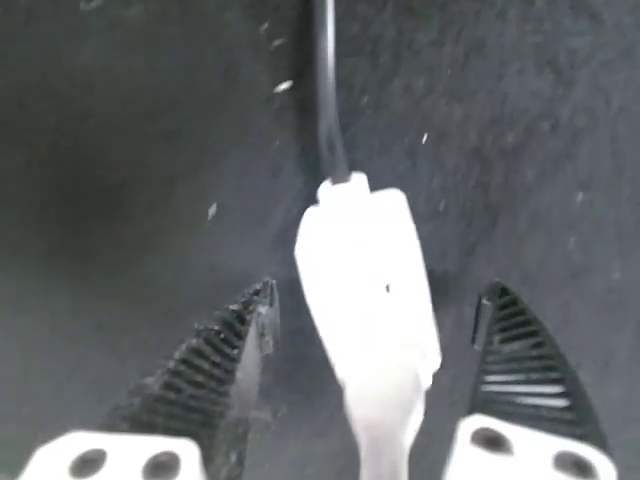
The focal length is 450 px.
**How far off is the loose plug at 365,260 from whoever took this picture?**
11.6 centimetres.

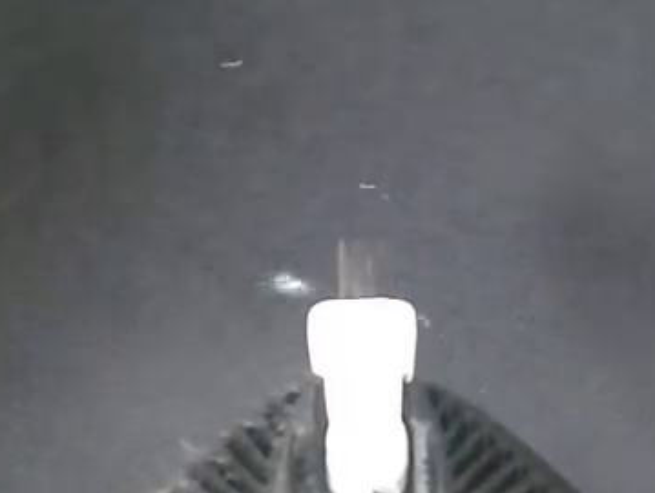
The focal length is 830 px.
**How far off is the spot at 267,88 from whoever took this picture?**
17.8 centimetres.

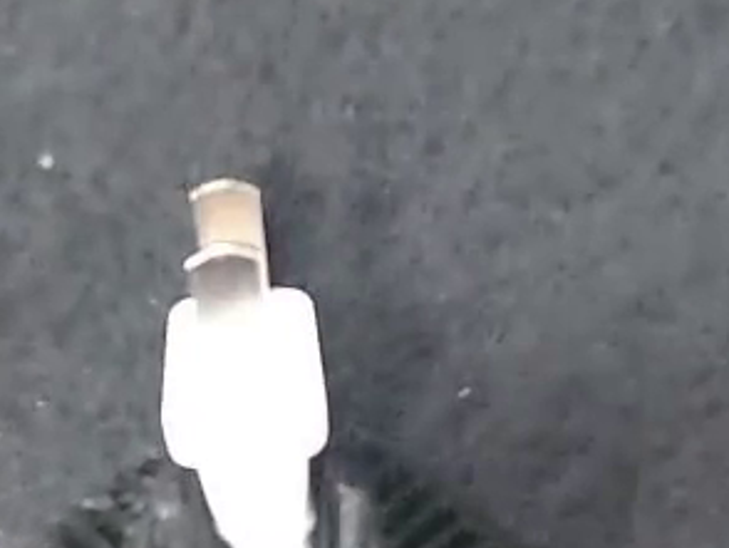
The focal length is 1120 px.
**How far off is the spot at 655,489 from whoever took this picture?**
12.2 centimetres.

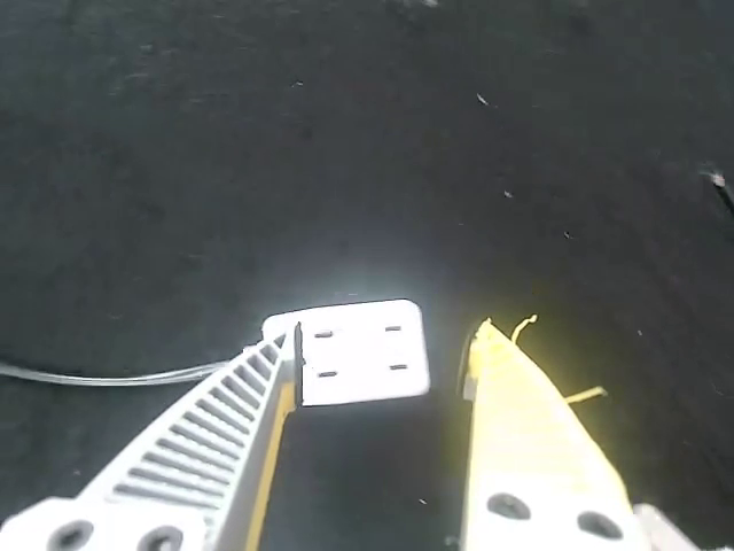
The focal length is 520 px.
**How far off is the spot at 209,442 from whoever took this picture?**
8.6 centimetres.

